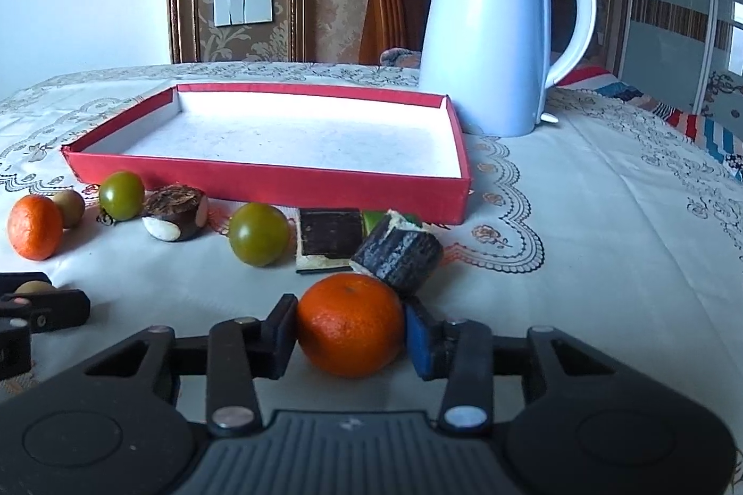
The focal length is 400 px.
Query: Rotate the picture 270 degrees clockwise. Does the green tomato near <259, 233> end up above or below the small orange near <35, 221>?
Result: Above.
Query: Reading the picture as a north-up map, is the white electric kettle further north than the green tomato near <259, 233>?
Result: Yes.
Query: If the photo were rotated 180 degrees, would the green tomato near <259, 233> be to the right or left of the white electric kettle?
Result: Right.
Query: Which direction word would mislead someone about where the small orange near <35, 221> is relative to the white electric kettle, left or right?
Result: Right.
